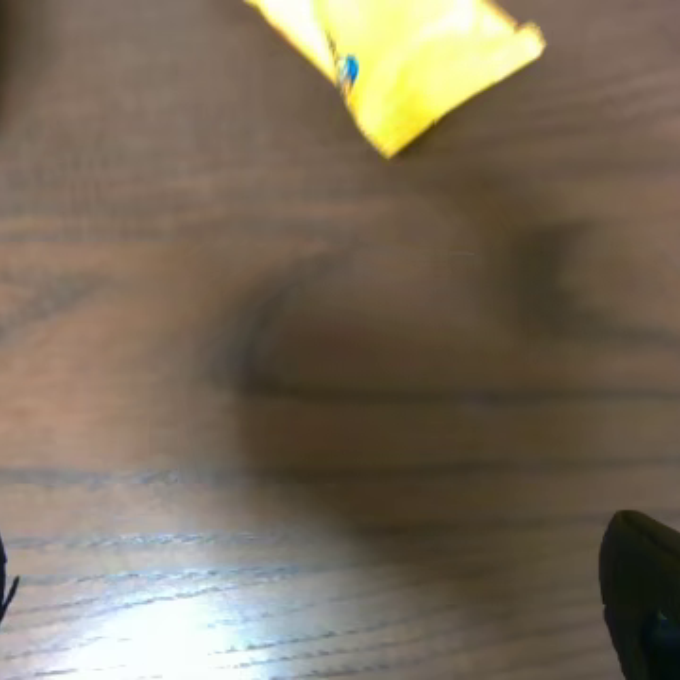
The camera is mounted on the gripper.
The yellow packet is on the left or the right of the end effector? Reply in plain English.
The yellow packet lies to the gripper's right.
how much further forward from the jaw tips to the yellow packet
A rough figure will do. Reply in plain English.
Ignoring sideways offset, the yellow packet is ahead of the fingertips along the gripper's pointing direction by 13 cm.
